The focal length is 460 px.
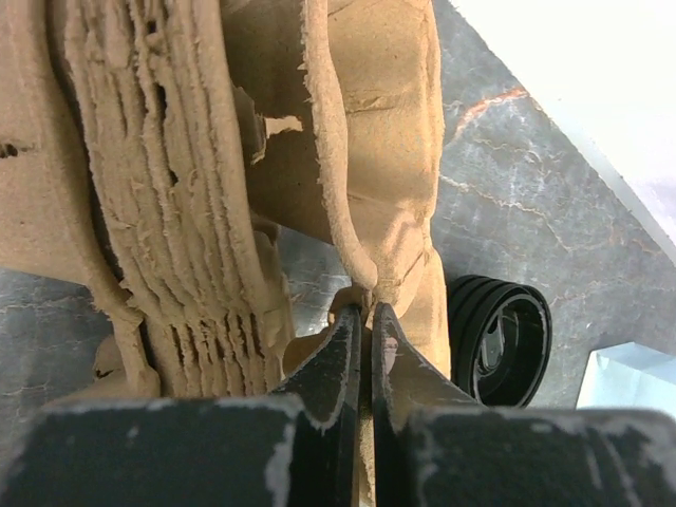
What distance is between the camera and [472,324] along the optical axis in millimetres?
255

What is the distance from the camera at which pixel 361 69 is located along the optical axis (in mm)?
149

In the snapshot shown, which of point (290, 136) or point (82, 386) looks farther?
point (82, 386)

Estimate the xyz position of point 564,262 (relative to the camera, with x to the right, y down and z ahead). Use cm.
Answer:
(20.2, 0.8, 39.2)

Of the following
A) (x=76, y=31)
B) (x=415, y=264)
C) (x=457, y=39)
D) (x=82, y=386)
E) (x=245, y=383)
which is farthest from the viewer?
(x=457, y=39)

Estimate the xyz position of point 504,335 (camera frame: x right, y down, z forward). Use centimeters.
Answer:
(11.3, 5.6, 30.2)

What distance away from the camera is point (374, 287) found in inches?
5.41

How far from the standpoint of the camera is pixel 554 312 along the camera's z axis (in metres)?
0.402

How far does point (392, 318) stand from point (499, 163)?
22.4 cm

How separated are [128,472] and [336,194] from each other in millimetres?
94

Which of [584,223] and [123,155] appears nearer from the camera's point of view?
[123,155]

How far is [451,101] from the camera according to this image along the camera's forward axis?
0.895ft

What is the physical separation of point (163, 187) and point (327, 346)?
5.1 centimetres

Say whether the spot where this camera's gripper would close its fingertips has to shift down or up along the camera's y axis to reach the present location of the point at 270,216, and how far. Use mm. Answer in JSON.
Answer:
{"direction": "up", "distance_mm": 32}

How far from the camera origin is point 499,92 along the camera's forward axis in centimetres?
29.4

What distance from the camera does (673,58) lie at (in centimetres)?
25.9

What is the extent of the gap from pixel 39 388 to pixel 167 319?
0.335ft

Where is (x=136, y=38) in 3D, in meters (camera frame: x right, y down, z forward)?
(-0.040, -0.043, 0.094)

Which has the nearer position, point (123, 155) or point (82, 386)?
point (123, 155)

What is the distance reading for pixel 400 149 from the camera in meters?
0.159

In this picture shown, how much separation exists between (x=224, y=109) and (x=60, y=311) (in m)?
0.133

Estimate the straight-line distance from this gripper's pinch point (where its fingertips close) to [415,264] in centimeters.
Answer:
2.7

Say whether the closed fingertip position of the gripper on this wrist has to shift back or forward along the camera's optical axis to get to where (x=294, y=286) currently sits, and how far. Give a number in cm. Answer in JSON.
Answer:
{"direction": "forward", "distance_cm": 9.3}

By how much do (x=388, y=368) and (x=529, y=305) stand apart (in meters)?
0.226

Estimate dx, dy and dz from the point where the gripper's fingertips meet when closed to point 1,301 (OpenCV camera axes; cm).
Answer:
(-13.2, -0.2, 2.6)

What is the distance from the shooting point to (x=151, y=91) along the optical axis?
96mm

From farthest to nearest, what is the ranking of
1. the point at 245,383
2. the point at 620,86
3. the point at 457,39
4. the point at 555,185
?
1. the point at 555,185
2. the point at 620,86
3. the point at 457,39
4. the point at 245,383
